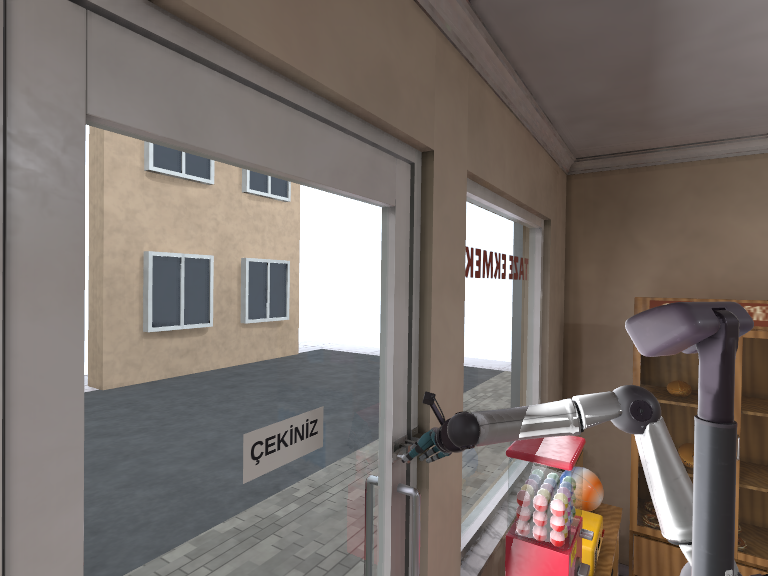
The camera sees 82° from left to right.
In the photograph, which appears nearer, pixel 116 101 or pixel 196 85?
pixel 116 101

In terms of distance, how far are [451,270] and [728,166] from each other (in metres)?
2.149

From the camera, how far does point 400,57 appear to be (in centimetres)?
109.1

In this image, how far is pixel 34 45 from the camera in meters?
0.502

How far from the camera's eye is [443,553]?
1.366 m

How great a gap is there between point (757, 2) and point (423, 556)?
1.867 metres

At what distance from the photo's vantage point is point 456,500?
1.446 m

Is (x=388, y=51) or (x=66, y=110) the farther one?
(x=388, y=51)

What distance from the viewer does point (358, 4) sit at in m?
0.940

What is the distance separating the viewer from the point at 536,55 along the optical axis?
1.577m

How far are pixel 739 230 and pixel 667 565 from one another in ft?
6.042

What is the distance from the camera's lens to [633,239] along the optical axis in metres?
2.735

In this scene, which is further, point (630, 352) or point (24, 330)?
point (630, 352)

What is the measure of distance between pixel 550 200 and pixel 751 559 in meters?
2.016

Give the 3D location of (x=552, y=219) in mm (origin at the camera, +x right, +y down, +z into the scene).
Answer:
(995, -404, 2601)

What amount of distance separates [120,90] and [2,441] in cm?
44.7

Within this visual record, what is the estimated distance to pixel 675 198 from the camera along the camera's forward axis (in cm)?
261.8

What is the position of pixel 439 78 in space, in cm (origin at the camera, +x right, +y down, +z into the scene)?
(16.1, -60.8, 127.9)

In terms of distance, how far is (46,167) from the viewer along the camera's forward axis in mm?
514

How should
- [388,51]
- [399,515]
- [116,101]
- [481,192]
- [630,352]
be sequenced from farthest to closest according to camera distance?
[630,352], [481,192], [399,515], [388,51], [116,101]

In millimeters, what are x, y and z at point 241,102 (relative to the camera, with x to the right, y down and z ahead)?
(-242, -315, 747)

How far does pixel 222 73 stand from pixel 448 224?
0.796 metres

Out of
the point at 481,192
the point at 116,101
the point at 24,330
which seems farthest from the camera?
the point at 481,192
